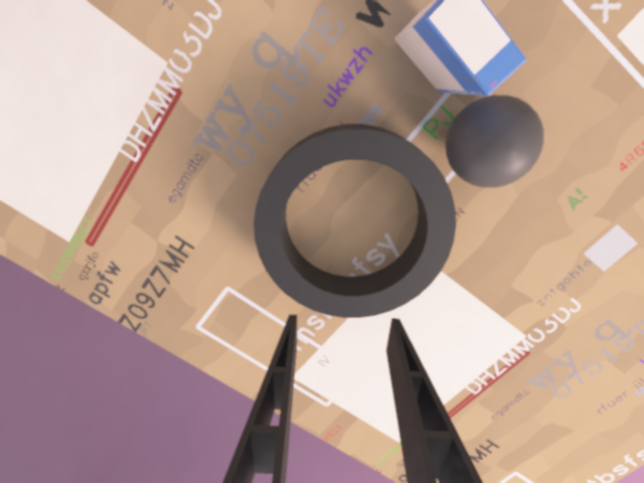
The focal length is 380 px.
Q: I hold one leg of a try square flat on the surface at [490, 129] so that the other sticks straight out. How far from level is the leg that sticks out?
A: 55°.
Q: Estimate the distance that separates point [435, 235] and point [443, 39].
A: 10 cm.
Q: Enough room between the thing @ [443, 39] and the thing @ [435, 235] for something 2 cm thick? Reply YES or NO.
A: YES.
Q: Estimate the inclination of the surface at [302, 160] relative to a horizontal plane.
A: 0°.
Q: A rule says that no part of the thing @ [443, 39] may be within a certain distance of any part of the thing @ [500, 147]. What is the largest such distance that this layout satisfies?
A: 1 cm.
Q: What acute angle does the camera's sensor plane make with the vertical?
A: 67°.
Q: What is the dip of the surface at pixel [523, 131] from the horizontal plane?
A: 24°.
